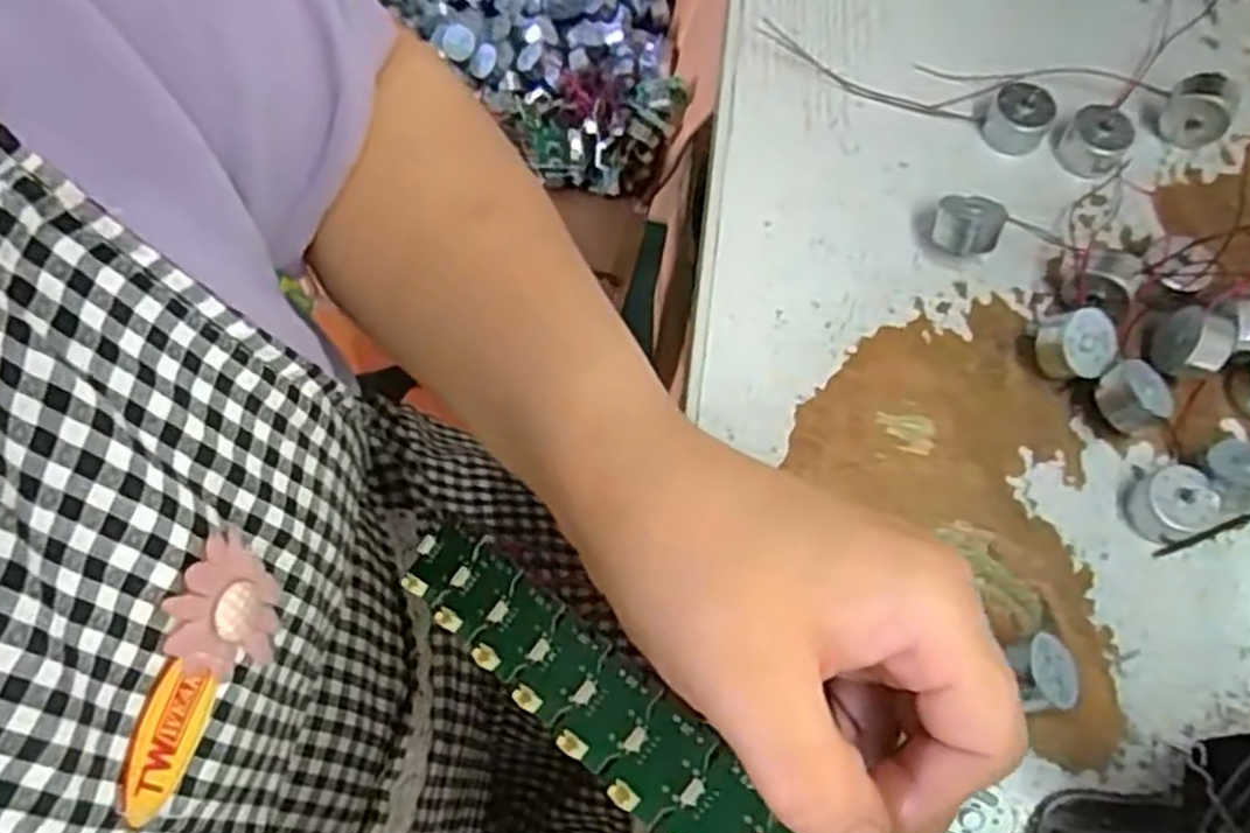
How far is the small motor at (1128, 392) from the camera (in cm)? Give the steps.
Endpoints: (1114, 364), (1163, 423)
True span ≈ 2.6 cm
Span in pixels = √((1163 − 1114)² + (423 − 364)²) = 77 px
Focal length ≈ 880 px
Distance = focal length × true span ÷ span in pixels = 880 × 2.6 ÷ 77 = 29.7 cm
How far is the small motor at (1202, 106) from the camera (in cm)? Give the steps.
Endpoints: (1159, 110), (1235, 110)
True span ≈ 2.9 cm
Span in pixels = 1235 − 1159 = 76 px
Distance = focal length × true span ÷ span in pixels = 880 × 2.9 ÷ 76 = 33.6 cm
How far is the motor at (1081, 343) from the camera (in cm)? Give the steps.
Endpoints: (1033, 343), (1118, 343)
True span ≈ 3.0 cm
Span in pixels = 1118 − 1033 = 85 px
Distance = focal length × true span ÷ span in pixels = 880 × 3.0 ÷ 85 = 31.1 cm
